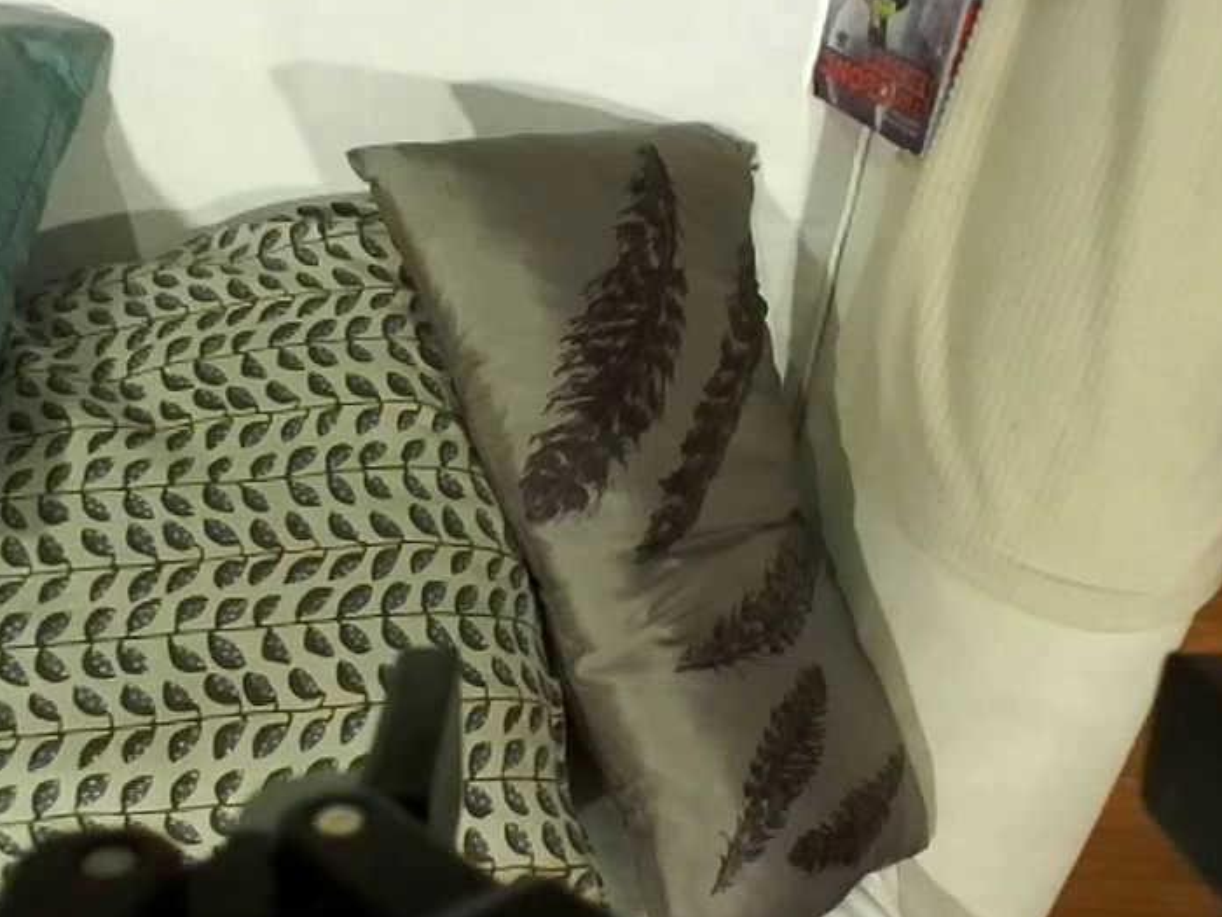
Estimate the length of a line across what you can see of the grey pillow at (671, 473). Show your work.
Actual span ≈ 46.5 cm
Opposite edges: (544, 136), (834, 905)
Apparent span = √((834 − 544)² + (905 − 136)²) = 822 px
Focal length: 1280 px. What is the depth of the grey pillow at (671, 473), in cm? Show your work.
Distance = focal length × actual span ÷ apparent span = 1280 × 46.5 ÷ 822 = 72.4 cm
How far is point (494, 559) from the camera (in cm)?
69.4
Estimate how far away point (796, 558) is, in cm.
77.1
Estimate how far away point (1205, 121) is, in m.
0.62
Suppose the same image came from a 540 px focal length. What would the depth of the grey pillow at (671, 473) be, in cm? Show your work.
Distance = focal length × actual span ÷ apparent span = 540 × 46.5 ÷ 822 = 30.5 cm
